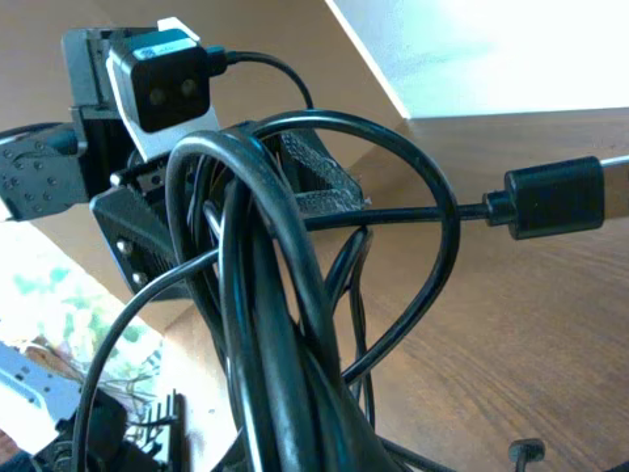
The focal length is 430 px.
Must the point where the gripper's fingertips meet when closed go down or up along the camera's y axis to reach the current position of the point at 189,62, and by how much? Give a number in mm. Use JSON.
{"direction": "up", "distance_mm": 124}

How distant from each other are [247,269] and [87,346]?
280.2 centimetres

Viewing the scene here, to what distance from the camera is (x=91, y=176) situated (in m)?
0.310

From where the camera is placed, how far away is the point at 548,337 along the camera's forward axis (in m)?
0.363

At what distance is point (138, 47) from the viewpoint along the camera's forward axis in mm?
209

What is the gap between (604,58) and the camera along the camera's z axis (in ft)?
1.722

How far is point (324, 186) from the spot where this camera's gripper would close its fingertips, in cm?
17.7

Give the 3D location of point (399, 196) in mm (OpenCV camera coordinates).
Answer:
(152, -72, 768)

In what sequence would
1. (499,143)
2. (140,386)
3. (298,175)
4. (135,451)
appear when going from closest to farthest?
(298,175), (135,451), (499,143), (140,386)

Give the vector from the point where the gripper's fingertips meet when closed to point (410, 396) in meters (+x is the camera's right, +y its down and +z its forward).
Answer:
(0.093, 0.120, 0.315)

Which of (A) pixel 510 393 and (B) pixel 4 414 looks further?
(B) pixel 4 414

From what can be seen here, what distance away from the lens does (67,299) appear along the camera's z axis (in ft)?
7.874

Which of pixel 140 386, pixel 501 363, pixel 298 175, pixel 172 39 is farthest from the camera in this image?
pixel 140 386

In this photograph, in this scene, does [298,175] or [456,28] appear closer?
[298,175]

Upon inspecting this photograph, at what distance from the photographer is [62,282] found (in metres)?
2.373

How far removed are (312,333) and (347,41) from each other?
3.499 ft

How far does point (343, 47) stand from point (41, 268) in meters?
2.138

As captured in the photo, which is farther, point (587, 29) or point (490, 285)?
point (587, 29)

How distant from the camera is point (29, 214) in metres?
0.316

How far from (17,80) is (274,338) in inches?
39.32

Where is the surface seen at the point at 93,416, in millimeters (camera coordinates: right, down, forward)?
(-244, 199, 468)

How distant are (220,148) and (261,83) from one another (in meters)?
0.957

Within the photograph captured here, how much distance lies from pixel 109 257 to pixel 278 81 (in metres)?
0.553

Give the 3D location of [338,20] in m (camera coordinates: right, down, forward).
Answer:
(0.058, -0.511, 1.003)

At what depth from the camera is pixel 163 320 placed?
1.035m

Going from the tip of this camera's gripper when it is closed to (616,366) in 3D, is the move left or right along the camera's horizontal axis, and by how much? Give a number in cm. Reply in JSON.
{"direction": "right", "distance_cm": 22.2}

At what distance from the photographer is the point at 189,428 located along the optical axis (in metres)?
0.621
